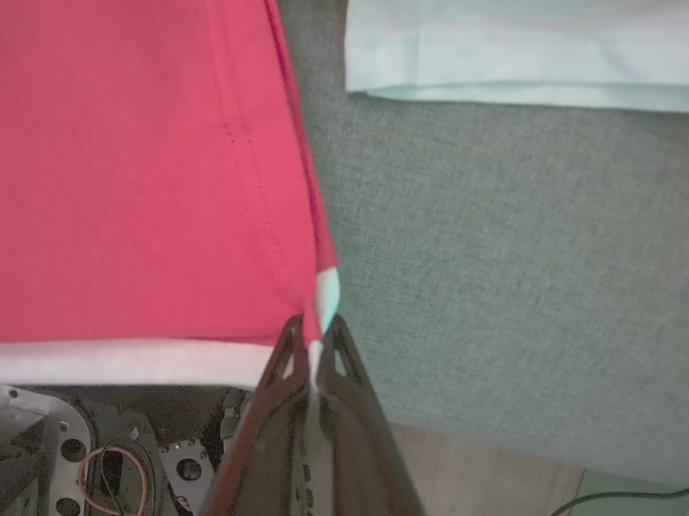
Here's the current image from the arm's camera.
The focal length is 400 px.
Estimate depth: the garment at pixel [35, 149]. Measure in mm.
About 140mm
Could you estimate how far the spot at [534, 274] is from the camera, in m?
About 0.164m
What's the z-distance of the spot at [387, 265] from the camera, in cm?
About 16.1cm
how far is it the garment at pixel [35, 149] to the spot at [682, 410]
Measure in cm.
About 29.1cm
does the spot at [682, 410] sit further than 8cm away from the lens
Yes
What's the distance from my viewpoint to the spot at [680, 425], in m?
About 0.183m
